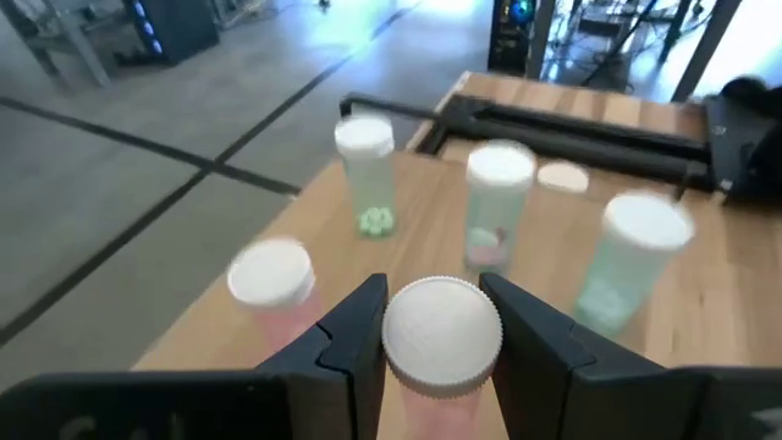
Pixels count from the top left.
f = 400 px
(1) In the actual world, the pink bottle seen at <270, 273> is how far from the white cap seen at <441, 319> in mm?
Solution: around 65 millimeters
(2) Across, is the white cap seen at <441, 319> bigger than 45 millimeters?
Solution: no
